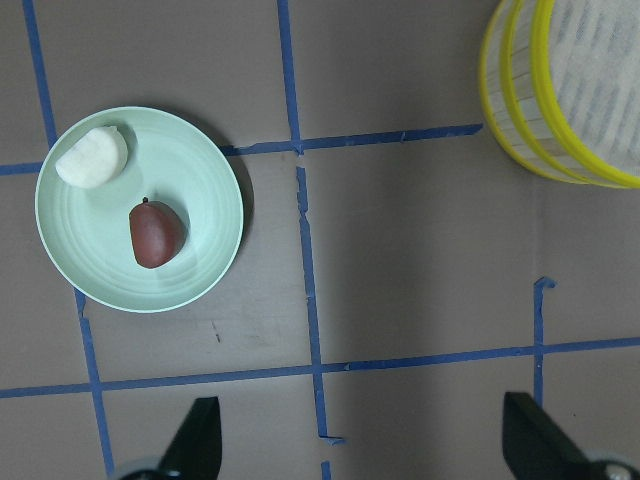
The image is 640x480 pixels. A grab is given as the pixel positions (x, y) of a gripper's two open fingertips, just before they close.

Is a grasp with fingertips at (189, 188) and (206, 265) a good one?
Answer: No

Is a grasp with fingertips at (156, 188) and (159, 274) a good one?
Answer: Yes

